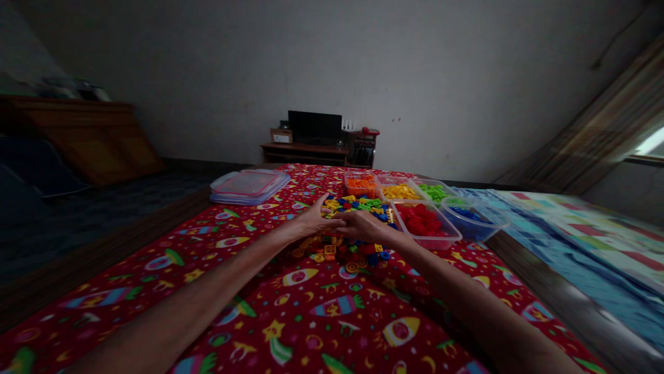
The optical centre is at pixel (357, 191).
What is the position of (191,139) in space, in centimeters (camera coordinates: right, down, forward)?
(-169.0, -70.3, 166.2)

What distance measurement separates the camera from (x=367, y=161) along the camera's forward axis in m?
1.625

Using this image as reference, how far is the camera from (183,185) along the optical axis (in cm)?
175.6

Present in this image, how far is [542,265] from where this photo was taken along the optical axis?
0.362m

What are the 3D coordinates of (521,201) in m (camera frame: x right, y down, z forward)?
(1.343, 0.101, 1.327)

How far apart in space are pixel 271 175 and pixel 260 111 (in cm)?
163.9

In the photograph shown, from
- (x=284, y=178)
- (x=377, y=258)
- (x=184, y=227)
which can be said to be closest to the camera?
(x=377, y=258)

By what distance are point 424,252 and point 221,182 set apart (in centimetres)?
57.5

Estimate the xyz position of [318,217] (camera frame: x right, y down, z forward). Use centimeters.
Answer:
(-7.0, 6.1, 29.7)

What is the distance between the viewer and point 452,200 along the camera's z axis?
1.764ft

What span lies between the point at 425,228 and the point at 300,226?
282mm

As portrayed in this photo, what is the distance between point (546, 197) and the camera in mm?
1484

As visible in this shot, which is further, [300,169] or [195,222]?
[300,169]

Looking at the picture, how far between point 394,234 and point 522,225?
1.223 metres

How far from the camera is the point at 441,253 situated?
1.155 ft

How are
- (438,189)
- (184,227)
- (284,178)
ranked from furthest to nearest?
(438,189)
(284,178)
(184,227)

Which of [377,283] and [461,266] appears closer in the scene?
[377,283]

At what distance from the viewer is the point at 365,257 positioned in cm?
31.3

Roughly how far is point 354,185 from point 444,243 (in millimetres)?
312

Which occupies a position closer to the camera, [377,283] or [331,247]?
[377,283]

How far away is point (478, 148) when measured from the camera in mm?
1995

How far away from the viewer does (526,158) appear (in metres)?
1.992

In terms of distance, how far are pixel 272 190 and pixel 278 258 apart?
28.4 cm
